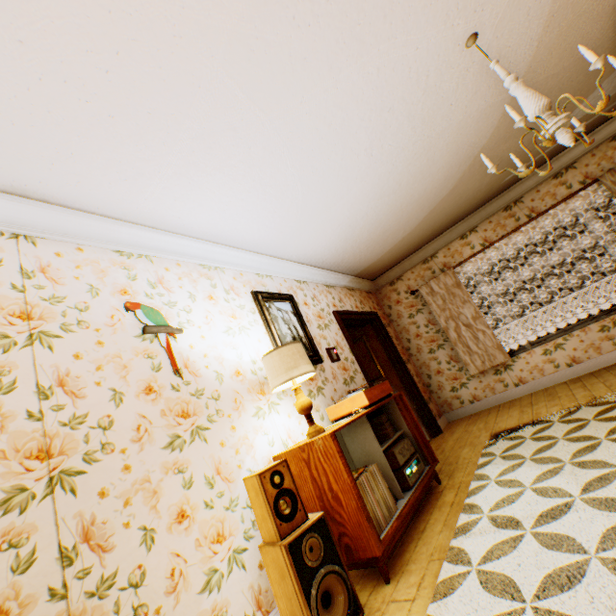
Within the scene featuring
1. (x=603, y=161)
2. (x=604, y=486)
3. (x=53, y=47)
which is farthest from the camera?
(x=603, y=161)

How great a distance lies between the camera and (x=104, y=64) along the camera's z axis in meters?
1.66

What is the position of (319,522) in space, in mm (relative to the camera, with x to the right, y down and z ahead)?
(71, 1365, 1963)

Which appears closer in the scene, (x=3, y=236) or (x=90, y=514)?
(x=90, y=514)

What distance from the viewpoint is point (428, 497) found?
3010 mm

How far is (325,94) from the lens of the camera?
7.72 ft

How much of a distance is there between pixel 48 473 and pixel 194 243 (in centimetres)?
218

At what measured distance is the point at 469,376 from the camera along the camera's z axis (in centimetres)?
575

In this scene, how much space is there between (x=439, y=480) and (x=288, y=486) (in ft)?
6.53

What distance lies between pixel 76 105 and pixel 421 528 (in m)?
3.77

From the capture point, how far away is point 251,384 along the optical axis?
285 cm

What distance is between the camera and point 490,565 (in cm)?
169

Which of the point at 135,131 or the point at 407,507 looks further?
the point at 407,507

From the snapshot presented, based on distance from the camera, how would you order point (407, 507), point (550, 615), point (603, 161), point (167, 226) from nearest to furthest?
1. point (550, 615)
2. point (407, 507)
3. point (167, 226)
4. point (603, 161)

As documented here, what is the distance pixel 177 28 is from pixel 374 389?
3.15 meters

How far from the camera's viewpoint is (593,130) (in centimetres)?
478

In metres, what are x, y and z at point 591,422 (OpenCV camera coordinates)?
(2.68, 1.08, 2.91)

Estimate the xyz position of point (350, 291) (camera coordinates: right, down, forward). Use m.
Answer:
(0.82, -0.32, 5.87)

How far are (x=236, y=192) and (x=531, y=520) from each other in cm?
328

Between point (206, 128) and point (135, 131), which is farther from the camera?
point (206, 128)

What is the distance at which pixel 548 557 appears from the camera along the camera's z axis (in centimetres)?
155

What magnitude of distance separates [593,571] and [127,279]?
324 cm

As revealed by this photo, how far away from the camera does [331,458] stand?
2207 mm
